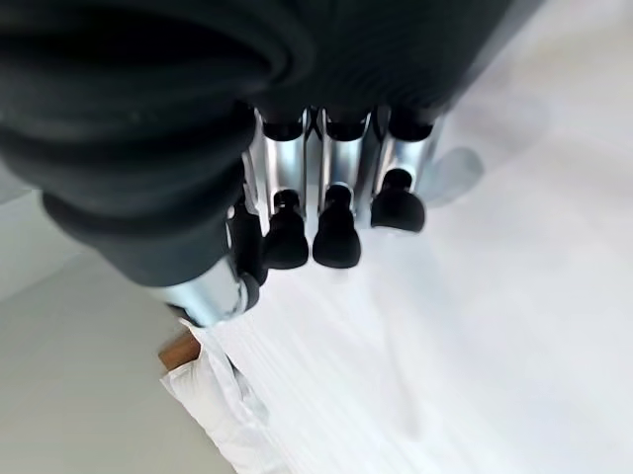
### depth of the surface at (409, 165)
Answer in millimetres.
Its depth is about 103 millimetres.

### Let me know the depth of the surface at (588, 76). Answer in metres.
Close to 0.082 metres.

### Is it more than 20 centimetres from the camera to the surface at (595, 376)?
No

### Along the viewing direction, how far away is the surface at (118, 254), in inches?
2.6 inches.

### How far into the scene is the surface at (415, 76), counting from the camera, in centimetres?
It's about 7.2 centimetres away.

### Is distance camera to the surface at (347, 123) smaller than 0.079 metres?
No

